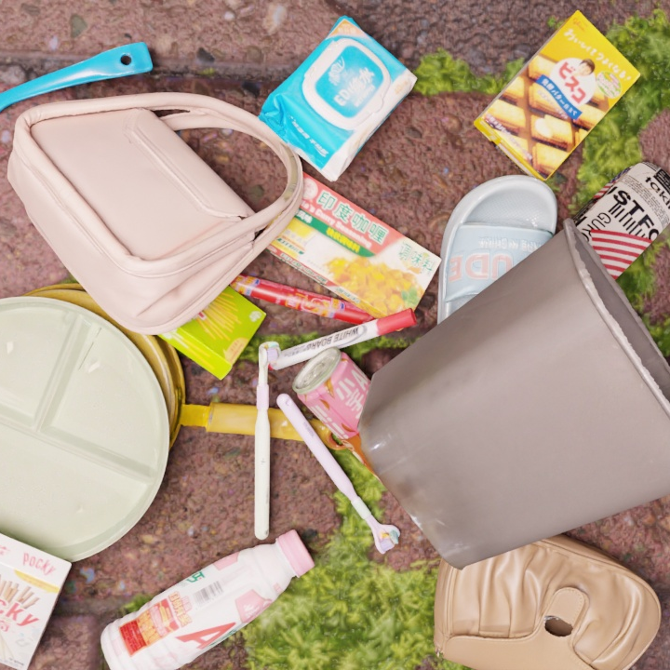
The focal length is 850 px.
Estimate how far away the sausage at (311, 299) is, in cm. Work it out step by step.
Edges: (232, 282), (372, 318)
Actual span parallel to the image plane ≈ 13.5 cm
Span in the image = √((372 − 232)² + (318 − 282)²) = 145 px
Depth = focal length × actual span / span in the image = 850 × 13.5 / 145 = 79.1 cm
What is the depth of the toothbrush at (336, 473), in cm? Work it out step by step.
Edges: (285, 393), (393, 548)
Actual span parallel to the image plane ≈ 17.5 cm
Span in the image = √((393 − 285)² + (548 − 393)²) = 189 px
Depth = focal length × actual span / span in the image = 850 × 17.5 / 189 = 78.7 cm
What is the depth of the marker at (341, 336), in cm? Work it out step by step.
Edges: (268, 363), (415, 315)
Actual span parallel to the image plane ≈ 14.1 cm
Span in the image = √((415 − 268)² + (363 − 315)²) = 155 px
Depth = focal length × actual span / span in the image = 850 × 14.1 / 155 = 77.3 cm
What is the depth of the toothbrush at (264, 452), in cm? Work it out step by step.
Edges: (269, 341), (258, 539)
Actual span parallel to the image plane ≈ 17.7 cm
Span in the image = √((269 − 258)² + (539 − 341)²) = 198 px
Depth = focal length × actual span / span in the image = 850 × 17.7 / 198 = 76.0 cm
